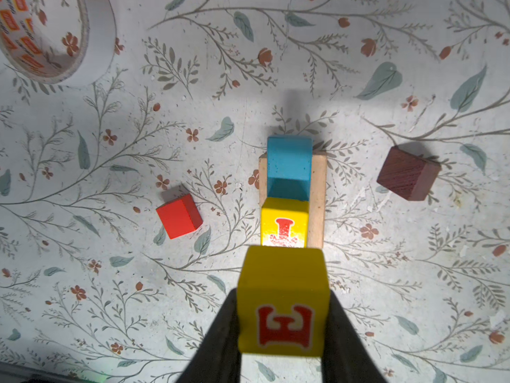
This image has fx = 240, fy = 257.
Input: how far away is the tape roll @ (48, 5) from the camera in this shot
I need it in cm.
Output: 20.1 cm
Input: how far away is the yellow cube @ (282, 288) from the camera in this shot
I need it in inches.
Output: 2.9 in
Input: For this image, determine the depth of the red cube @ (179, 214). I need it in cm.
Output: 21.1 cm
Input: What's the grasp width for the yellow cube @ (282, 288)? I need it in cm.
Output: 2.9 cm
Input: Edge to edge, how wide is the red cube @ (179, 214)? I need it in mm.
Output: 33 mm
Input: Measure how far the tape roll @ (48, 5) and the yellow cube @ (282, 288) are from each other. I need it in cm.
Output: 29.0 cm
